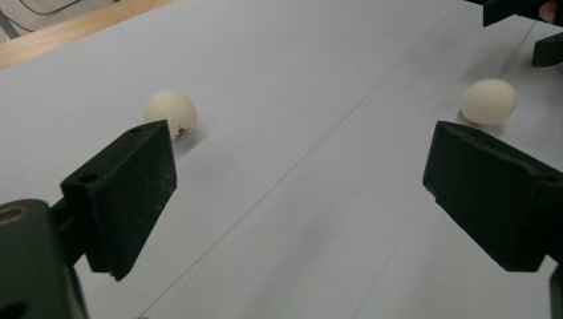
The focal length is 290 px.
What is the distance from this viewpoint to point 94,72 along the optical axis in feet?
0.956

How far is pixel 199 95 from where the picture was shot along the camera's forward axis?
27.3 centimetres

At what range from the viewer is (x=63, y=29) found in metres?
0.384

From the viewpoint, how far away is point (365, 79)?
0.983 feet

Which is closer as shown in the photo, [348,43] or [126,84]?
[126,84]

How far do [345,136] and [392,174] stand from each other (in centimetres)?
5.1

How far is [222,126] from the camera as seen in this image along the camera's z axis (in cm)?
24.9

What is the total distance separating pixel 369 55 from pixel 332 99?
0.094m

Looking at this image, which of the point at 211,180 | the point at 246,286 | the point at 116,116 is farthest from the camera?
the point at 116,116

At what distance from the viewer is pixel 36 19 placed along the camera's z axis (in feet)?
5.426

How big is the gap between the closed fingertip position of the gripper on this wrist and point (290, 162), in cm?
12.0

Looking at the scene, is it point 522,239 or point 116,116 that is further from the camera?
point 116,116

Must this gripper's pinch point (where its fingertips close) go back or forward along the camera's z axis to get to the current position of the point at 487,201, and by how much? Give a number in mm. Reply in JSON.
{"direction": "back", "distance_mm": 35}

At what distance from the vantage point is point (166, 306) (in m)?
0.160

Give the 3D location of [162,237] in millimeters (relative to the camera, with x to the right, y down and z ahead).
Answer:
(-76, 50, 185)

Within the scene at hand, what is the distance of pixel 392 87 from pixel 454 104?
62 millimetres

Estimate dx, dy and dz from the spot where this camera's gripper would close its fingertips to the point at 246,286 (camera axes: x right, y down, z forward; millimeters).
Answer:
(-25, 79, 60)

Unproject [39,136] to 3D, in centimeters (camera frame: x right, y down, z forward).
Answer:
(-20.1, -1.9, 23.7)

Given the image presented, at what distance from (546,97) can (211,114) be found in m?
0.335

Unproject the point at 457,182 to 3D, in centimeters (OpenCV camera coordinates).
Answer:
(5.1, 0.7, 8.2)

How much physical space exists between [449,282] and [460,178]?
128mm

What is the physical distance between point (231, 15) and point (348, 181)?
0.280 m

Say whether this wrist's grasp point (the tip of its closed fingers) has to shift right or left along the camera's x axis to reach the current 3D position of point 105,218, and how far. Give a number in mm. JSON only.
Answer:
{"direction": "left", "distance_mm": 44}

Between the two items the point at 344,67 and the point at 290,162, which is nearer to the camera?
the point at 290,162

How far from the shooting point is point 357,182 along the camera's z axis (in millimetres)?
219

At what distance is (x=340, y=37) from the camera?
0.348 metres

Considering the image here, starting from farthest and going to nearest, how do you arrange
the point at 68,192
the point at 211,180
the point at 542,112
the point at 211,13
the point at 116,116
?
1. the point at 211,13
2. the point at 542,112
3. the point at 116,116
4. the point at 211,180
5. the point at 68,192
